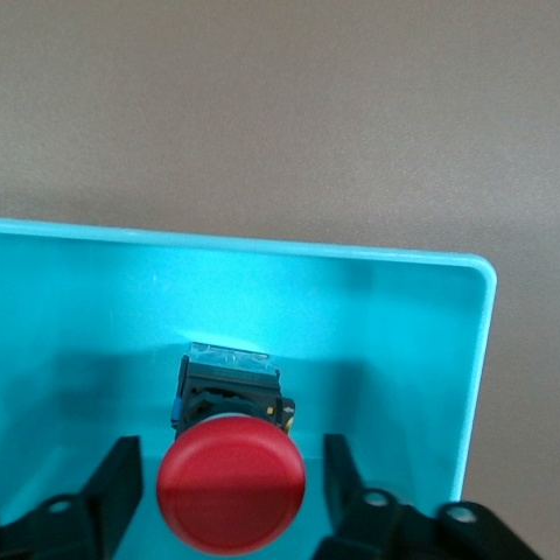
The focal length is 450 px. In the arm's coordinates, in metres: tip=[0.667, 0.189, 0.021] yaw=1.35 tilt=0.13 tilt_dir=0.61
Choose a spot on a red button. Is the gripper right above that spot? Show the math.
Red button: pixel (231, 490)
Where the gripper would land: (233, 456)
Gap right in the picture: about -0.001 m
Gap up in the picture: about 0.020 m, ignoring height (the point only appears below the landing spot because of the viewpoint)
Picture right, in the arm's axes = (cos(yaw), sin(yaw)) = (cos(1.35), sin(1.35)) = (0.219, 0.976)
Picture up, in the arm's axes = (-sin(yaw), cos(yaw)) = (-0.976, 0.219)
Move = gap right * picture right + gap up * picture up = -0.001 * (0.219, 0.976) + 0.020 * (-0.976, 0.219) = (-0.020, 0.003) m
New position = tip + move = (0.667, 0.189) + (-0.020, 0.003) = (0.647, 0.192) m
Distance to move = sqrt((-0.020)^2 + 0.003^2) = 0.02022 m
Lined up (within 0.02 m)? 0.02022 >= 0.02, so no
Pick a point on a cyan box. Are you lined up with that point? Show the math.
Cyan box: pixel (25, 338)
Where the gripper would land: (233, 456)
Gap right in the picture: about -0.069 m
Gap up in the picture: about 0.047 m
Picture right, in the arm's axes = (cos(yaw), sin(yaw)) = (cos(1.35), sin(1.35)) = (0.219, 0.976)
Picture up, in the arm's axes = (-sin(yaw), cos(yaw)) = (-0.976, 0.219)
Move = gap right * picture right + gap up * picture up = -0.069 * (0.219, 0.976) + 0.047 * (-0.976, 0.219) = (-0.061, -0.057) m
New position = tip + move = (0.667, 0.189) + (-0.061, -0.057) = (0.606, 0.132) m
Distance to move = sqrt((-0.061)^2 + (-0.057)^2) = 0.083 m
Lined up (within 0.02 m)? 0.083 >= 0.02, so no
